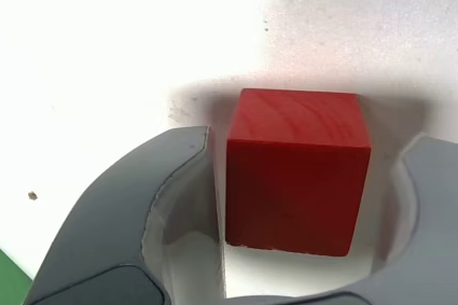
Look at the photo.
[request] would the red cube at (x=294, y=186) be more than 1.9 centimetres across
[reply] Yes
